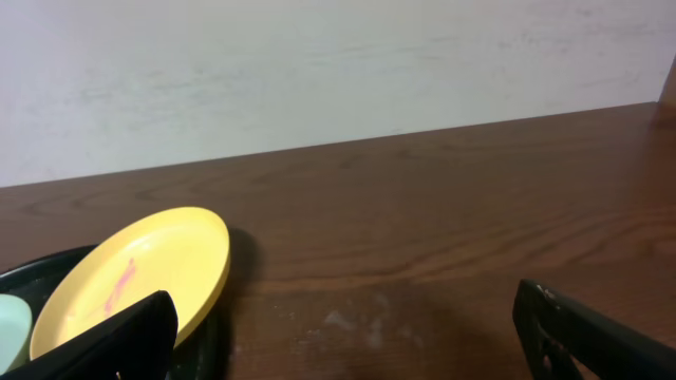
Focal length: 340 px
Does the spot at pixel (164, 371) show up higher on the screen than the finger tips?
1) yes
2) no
2
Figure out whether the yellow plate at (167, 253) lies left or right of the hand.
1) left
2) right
1
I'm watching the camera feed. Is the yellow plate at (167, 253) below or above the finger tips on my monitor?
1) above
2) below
1
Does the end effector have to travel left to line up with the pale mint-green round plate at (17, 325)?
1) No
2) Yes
2
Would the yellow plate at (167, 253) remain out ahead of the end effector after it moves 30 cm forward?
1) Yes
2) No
2
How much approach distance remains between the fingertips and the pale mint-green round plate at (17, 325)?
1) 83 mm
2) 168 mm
2
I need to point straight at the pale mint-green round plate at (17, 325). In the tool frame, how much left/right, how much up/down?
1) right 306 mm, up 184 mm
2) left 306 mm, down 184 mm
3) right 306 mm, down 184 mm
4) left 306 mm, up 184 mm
2
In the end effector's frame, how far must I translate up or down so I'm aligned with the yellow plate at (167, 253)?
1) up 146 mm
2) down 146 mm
2
